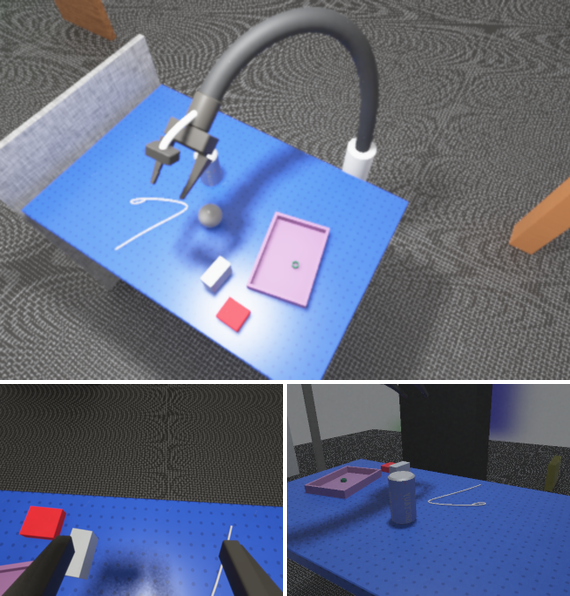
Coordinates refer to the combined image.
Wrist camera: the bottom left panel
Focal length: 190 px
**Question:** Sideways distance, fingertips to the box at (43, 523)?
1: right: 0.199 meters 2: left: 0.199 meters
**Answer:** 2: left: 0.199 meters

**Question:** Forward distance along the gripper's pointing direction, fingertips to the box at (43, 523)?
1: 0.219 meters 2: 0.699 meters 3: 0.323 meters 4: 0.475 meters
**Answer:** 1: 0.219 meters

**Question:** What is the forward (approach-axis) distance from the jaw tips to the block at (82, 553)?
1: 0.226 meters 2: 0.154 meters 3: 0.106 meters
**Answer:** 2: 0.154 meters

**Question:** Operator question: how far should I jog the arm left/right and up/down to center on the block at (82, 553)?
1: left: 0.104 meters, down: 0.177 meters 2: right: 0.104 meters, down: 0.177 meters 3: right: 0.104 meters, up: 0.177 meters 4: left: 0.104 meters, up: 0.177 meters
**Answer:** 1: left: 0.104 meters, down: 0.177 meters

